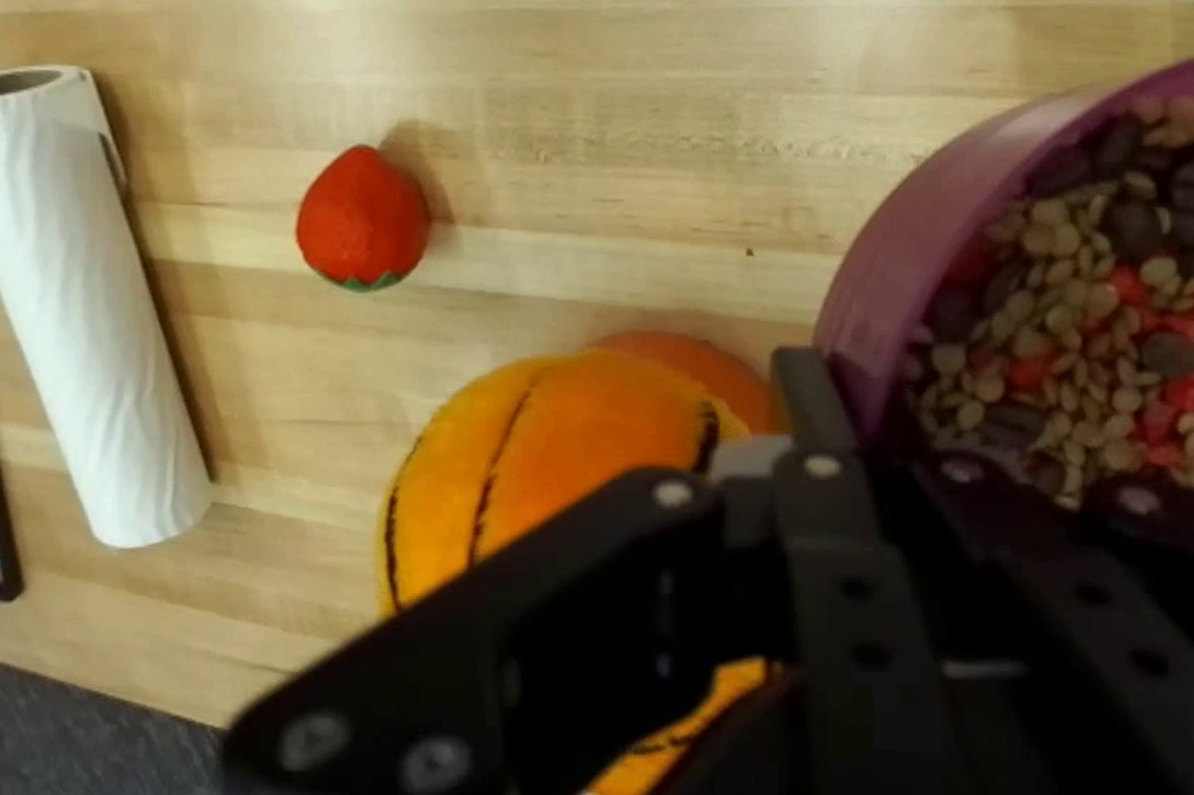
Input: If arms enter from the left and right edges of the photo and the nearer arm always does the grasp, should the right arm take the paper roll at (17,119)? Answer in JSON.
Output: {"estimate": "no"}
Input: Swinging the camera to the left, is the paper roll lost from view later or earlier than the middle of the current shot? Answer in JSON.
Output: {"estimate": "later"}
